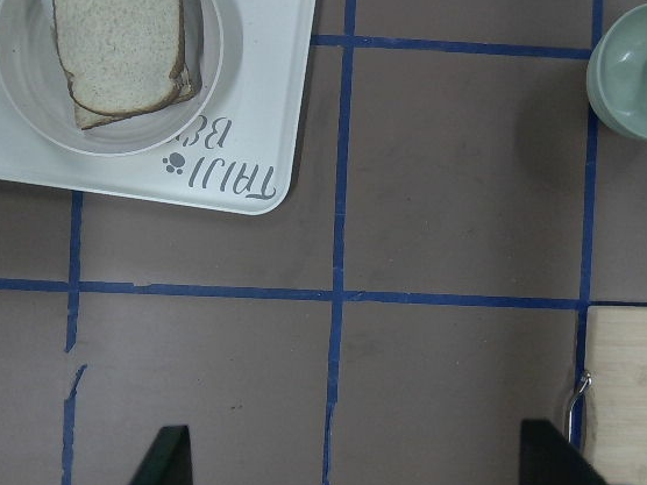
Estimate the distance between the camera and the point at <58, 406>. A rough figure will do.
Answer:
Maybe 49 centimetres.
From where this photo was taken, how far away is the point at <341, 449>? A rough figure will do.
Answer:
51 centimetres.
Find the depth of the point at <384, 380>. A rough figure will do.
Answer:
Maybe 51 centimetres.
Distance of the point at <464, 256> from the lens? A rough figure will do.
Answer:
About 51 centimetres.
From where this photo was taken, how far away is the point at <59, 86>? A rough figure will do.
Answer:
49 centimetres, roughly.
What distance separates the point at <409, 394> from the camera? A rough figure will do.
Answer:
The point at <409, 394> sits about 51 centimetres away.
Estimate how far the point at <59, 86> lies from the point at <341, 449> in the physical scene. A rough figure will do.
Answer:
Straight line: 43 centimetres.
